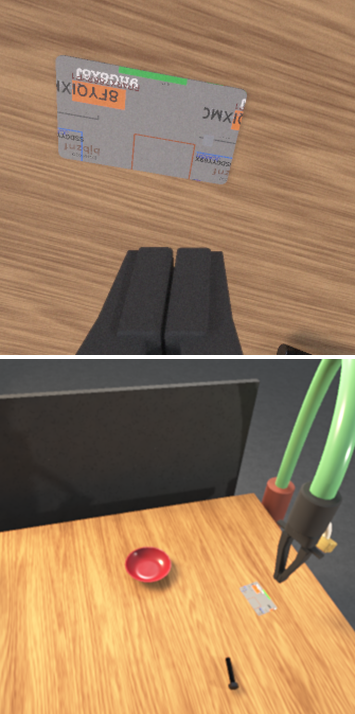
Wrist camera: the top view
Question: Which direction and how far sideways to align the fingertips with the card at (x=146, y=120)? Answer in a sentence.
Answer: The left/right gap between the gripper fingers and the card at (x=146, y=120) measures 2.5 centimetres left.

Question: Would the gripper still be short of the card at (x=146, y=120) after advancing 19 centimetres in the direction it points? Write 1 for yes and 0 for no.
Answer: 0

